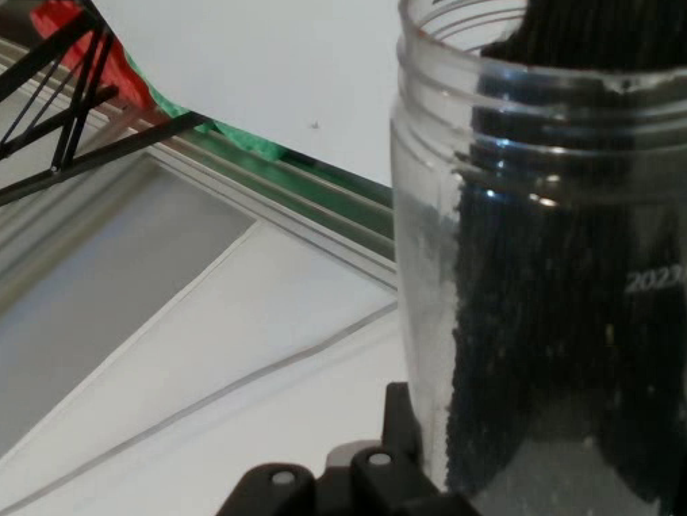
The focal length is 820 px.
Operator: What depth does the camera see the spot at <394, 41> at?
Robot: About 432mm
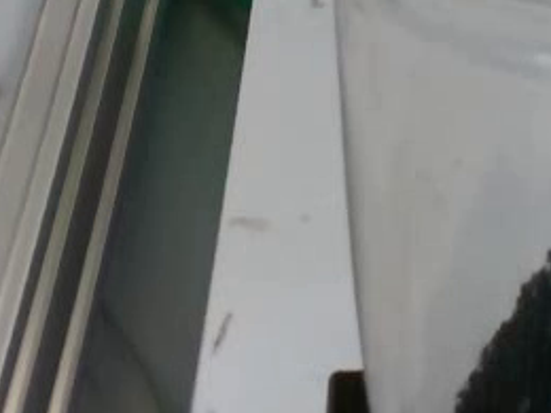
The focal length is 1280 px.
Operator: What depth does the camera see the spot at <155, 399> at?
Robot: About 837mm
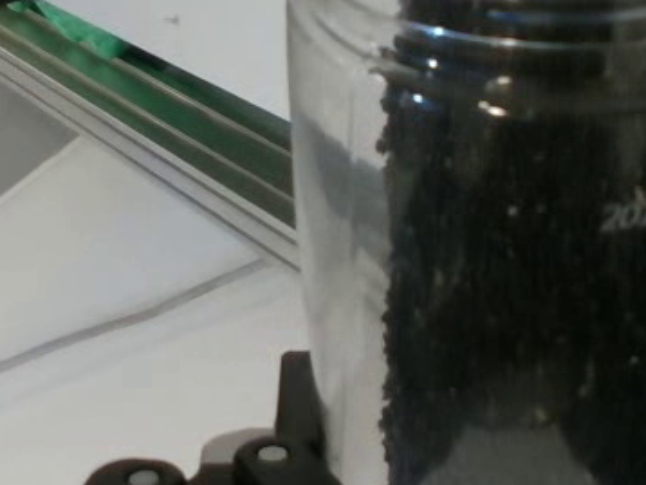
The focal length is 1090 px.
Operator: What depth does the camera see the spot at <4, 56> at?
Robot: About 968mm
